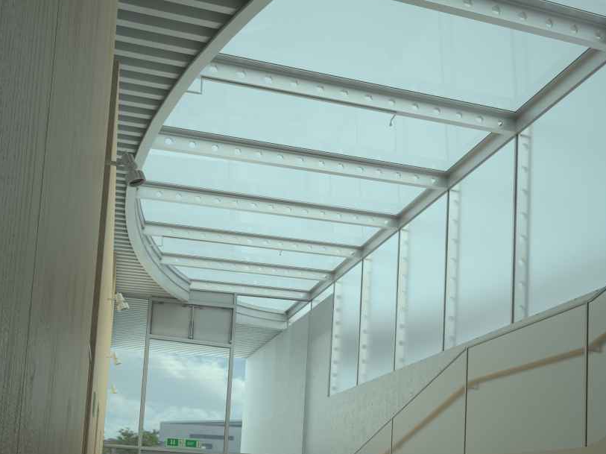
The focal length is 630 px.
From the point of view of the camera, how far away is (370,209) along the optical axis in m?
11.6

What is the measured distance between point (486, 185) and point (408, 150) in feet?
3.95

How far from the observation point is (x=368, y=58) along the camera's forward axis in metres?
7.79

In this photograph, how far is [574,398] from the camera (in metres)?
4.20

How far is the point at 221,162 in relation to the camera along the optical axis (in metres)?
10.0

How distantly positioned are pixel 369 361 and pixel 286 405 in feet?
13.3

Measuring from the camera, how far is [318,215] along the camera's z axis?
11440 millimetres

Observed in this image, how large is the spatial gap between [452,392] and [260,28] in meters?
4.14

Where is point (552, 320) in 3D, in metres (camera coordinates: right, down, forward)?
(1.84, 0.65, 4.66)

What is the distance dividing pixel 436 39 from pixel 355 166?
2.73 m

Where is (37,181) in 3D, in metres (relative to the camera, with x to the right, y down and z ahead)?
(-0.39, -0.06, 1.01)

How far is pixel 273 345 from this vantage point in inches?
617

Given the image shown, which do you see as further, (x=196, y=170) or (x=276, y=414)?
(x=276, y=414)

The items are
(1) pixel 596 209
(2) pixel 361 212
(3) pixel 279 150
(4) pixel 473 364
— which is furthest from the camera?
(2) pixel 361 212

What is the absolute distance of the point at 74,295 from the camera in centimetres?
193

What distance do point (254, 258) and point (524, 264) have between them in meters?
7.24

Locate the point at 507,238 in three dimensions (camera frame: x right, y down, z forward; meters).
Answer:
(2.60, 0.14, 8.40)

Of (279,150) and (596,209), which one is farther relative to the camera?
(279,150)

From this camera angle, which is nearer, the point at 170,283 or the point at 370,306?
the point at 370,306

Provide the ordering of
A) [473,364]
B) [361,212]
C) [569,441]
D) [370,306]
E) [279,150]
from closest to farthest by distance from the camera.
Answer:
[569,441] → [473,364] → [279,150] → [361,212] → [370,306]

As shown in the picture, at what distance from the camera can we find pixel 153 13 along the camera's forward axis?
636 cm

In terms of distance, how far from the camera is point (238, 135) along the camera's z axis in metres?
9.32

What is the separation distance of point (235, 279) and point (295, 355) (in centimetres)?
233
